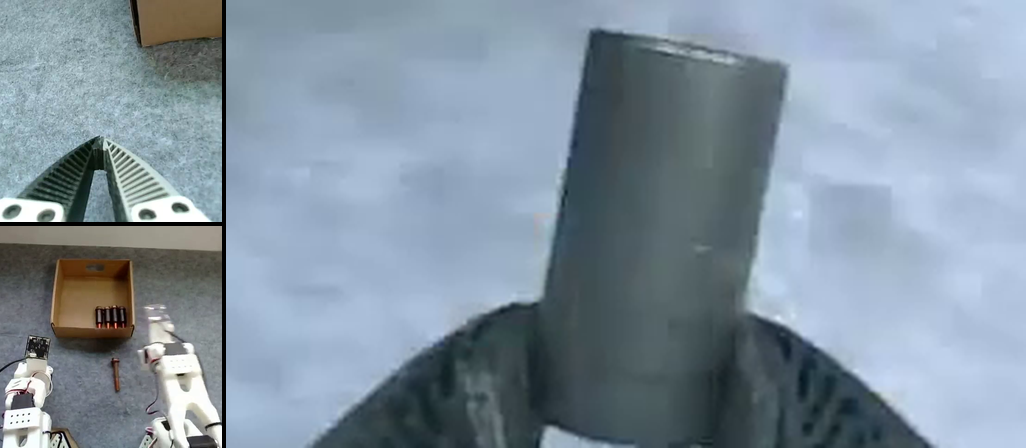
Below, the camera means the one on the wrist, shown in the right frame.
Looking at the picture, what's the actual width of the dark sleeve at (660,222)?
0.018 metres.
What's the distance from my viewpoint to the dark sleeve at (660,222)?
0.114 metres.
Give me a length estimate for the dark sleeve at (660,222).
0.036 metres.
